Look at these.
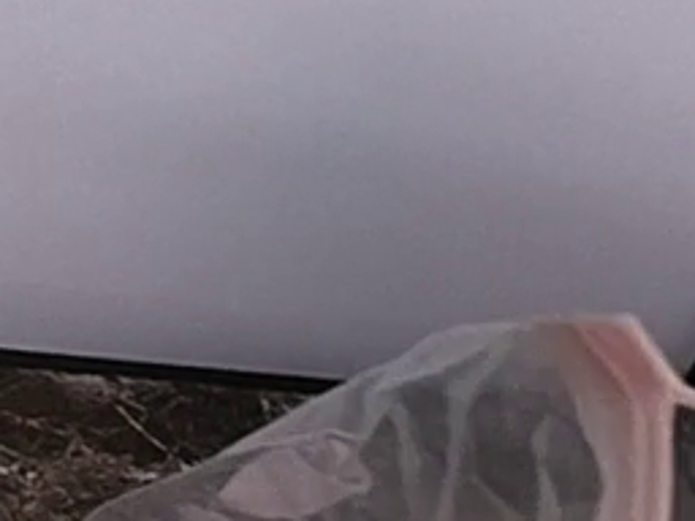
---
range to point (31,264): 53.3 centimeters.
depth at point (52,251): 53.3 centimeters.
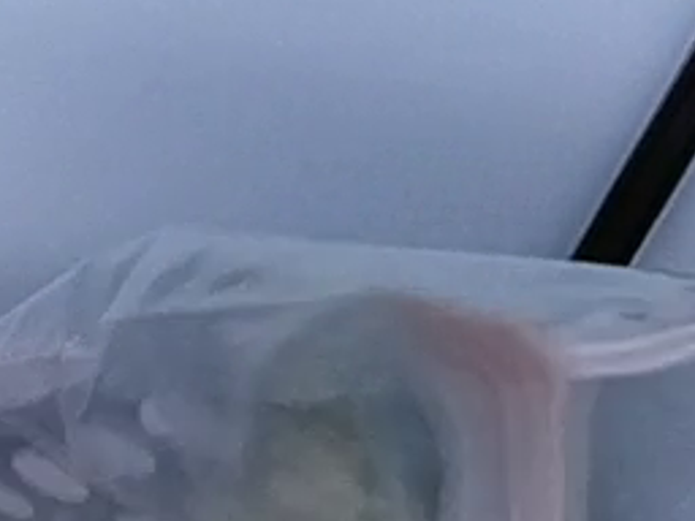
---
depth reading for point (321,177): 55.9 centimeters.
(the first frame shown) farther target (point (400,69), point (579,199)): Point (579,199).
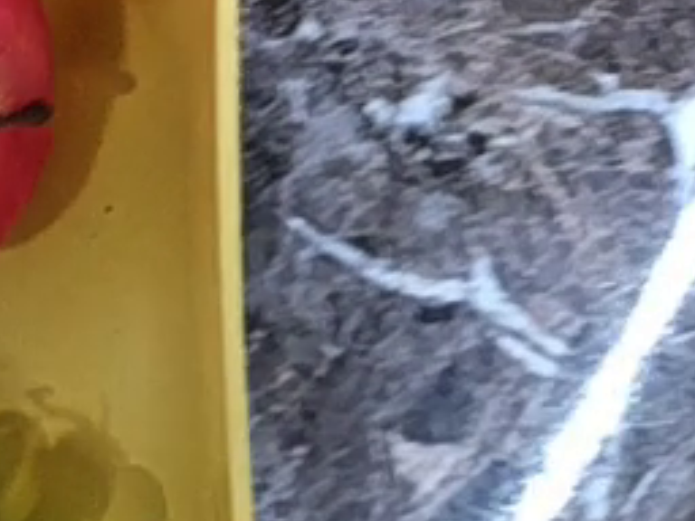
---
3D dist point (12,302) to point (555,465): 12.3 centimeters.
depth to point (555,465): 20.6 centimeters.
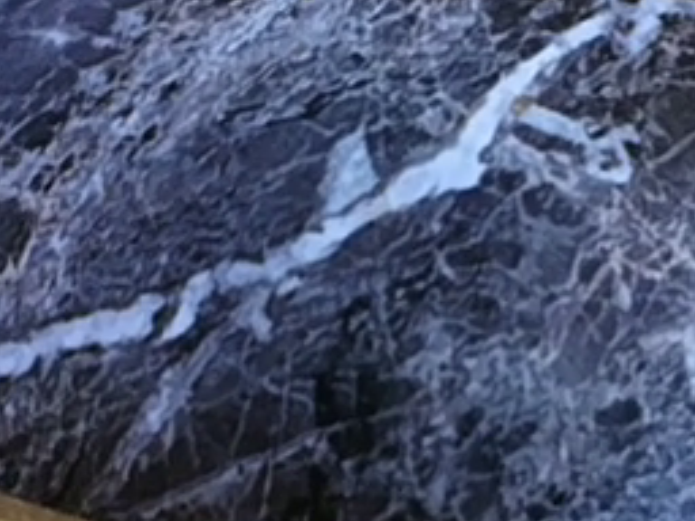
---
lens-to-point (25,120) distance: 14.3 centimeters.
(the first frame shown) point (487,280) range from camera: 62.3 centimeters.
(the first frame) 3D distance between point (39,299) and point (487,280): 29.2 centimeters.
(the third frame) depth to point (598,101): 21.1 centimeters.
